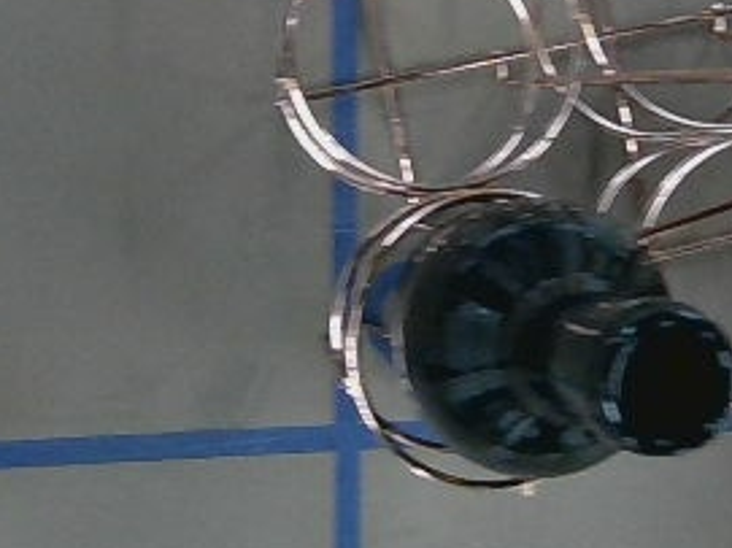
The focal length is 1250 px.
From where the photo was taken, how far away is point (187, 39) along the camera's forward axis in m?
0.458

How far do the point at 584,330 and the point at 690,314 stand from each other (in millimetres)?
21

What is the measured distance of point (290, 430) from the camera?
46.9 centimetres

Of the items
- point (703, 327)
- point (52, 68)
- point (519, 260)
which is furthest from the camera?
point (52, 68)

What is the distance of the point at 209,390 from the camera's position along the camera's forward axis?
18.35 inches

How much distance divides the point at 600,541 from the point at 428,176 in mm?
156

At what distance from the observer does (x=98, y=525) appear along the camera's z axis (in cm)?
46.6

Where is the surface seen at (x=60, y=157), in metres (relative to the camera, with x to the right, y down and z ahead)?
(-0.108, -0.042, 0.457)

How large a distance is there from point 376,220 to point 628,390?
254 millimetres

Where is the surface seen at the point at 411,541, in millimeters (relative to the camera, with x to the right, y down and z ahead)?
(18, 100, 476)

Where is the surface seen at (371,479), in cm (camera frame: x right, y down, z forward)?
(0.2, 7.6, 47.3)

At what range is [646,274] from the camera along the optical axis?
0.309 m

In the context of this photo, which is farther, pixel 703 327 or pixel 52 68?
pixel 52 68

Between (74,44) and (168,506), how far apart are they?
17.0 cm

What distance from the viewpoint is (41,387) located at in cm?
46.1

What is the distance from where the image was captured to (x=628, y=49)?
471 mm

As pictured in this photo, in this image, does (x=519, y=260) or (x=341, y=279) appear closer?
(x=519, y=260)

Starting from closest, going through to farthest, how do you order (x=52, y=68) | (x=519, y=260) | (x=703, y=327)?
1. (x=703, y=327)
2. (x=519, y=260)
3. (x=52, y=68)

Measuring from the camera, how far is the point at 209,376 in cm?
46.6

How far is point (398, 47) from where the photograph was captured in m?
0.464

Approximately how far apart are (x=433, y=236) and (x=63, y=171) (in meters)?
0.185

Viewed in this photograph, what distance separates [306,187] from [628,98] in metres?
0.127
